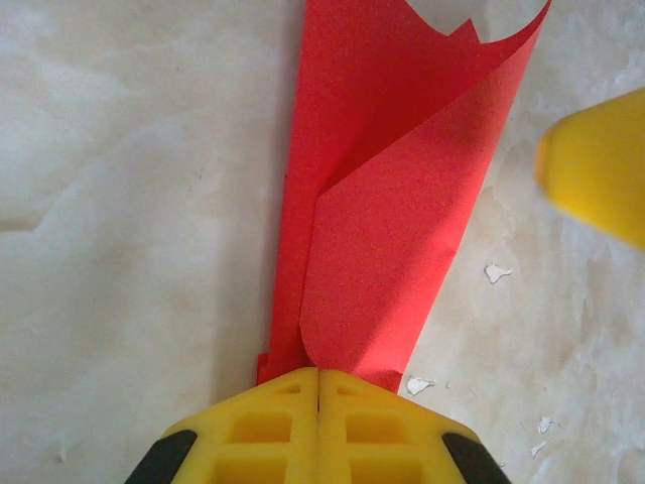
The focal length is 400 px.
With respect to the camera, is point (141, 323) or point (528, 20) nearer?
point (141, 323)

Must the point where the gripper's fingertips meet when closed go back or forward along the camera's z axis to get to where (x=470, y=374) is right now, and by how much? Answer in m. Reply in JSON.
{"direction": "forward", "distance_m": 0.040}

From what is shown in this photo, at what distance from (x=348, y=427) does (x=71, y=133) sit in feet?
0.236

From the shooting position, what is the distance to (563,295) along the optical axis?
0.172m

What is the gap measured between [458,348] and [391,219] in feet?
0.174

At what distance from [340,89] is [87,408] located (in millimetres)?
90

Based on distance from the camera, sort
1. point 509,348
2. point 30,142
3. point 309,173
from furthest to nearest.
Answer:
point 509,348
point 309,173
point 30,142

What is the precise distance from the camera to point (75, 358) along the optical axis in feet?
0.230

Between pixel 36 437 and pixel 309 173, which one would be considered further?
pixel 309 173

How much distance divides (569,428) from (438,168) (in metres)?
0.140

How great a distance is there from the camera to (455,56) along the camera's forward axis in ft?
0.416

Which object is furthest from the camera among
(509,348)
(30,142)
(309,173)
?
(509,348)

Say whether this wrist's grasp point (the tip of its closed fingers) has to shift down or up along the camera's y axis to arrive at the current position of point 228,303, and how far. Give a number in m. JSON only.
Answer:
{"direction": "up", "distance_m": 0.022}

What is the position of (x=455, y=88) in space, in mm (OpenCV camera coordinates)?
(44, -50, 124)

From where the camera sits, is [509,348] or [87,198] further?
[509,348]

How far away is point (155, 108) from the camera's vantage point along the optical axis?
0.257 feet

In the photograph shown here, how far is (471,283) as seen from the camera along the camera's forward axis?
13.5 cm

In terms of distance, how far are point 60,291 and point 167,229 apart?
22 mm

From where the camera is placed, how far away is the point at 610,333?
0.652 feet

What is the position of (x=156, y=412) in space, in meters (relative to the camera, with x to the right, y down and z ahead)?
(-0.031, 0.033, 0.078)

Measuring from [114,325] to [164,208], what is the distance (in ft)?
0.079

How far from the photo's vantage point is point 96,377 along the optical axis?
0.072 m

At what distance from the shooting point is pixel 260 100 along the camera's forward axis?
0.299ft

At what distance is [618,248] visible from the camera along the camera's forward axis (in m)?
0.206

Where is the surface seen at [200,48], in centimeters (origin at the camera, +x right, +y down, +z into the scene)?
(-2.5, -4.2, 8.3)

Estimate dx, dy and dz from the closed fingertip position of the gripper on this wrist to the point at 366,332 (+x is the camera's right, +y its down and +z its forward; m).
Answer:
(0.013, -0.011, 0.012)

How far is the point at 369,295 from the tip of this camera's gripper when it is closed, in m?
0.028
